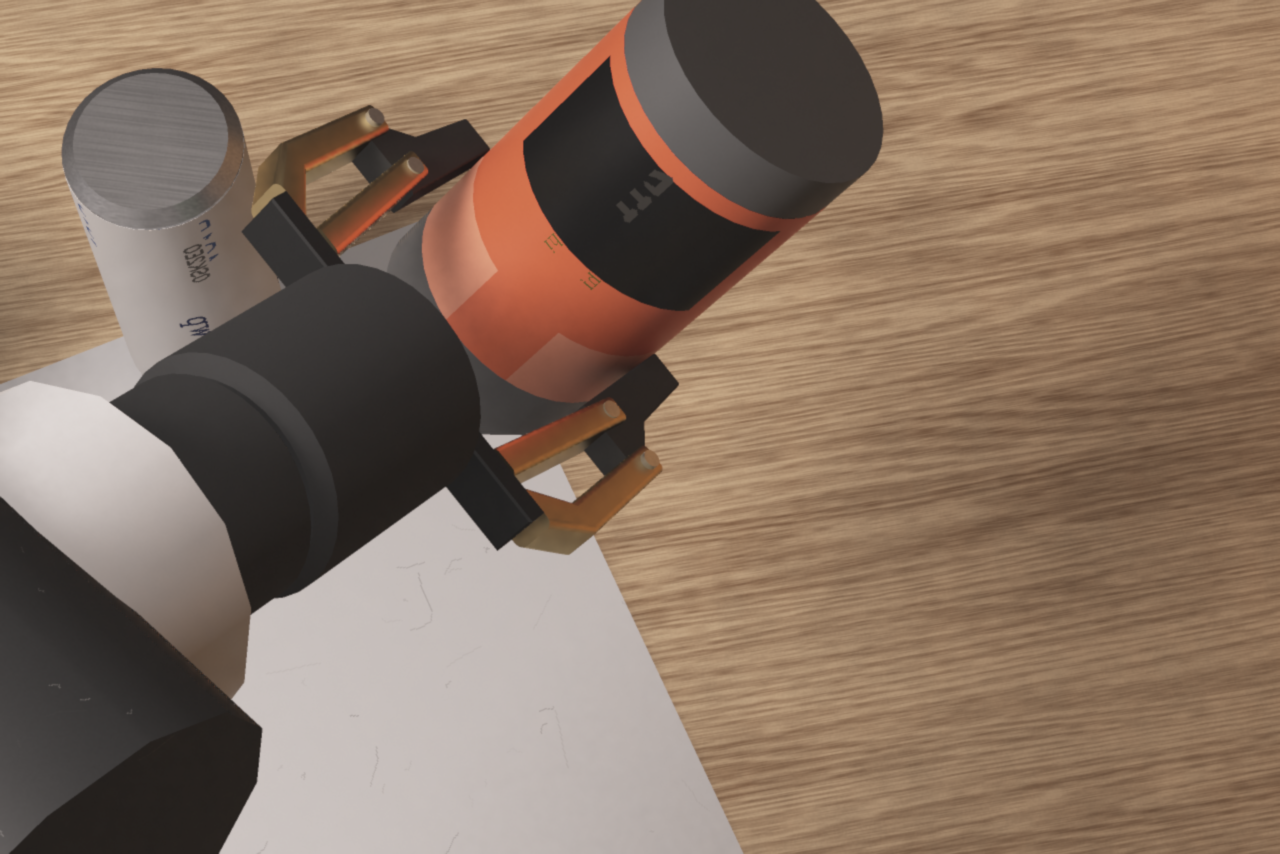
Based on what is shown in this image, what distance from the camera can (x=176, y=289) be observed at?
0.877 meters

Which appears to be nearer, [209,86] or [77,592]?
[77,592]

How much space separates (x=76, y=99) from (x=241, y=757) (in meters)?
0.519

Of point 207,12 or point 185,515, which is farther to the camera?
point 207,12

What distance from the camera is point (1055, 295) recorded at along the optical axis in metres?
0.979

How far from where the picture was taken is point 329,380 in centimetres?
60.8

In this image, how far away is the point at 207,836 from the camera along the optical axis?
1.792ft

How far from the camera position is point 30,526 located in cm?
52.5

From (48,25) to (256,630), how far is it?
23.8 centimetres

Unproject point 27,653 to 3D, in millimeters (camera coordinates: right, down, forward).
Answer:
(-103, 38, 490)

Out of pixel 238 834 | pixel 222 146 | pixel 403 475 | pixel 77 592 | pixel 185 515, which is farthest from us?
pixel 238 834

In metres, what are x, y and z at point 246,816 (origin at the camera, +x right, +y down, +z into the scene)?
(-0.122, 0.121, 0.906)

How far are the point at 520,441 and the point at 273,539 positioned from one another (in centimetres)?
9.2

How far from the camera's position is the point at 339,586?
935 mm

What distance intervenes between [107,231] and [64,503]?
1.066 ft

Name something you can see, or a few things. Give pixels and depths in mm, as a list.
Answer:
- bottle (640, 195): 662 mm

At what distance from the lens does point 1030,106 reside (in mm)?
1007

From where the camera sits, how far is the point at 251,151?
3.272 feet
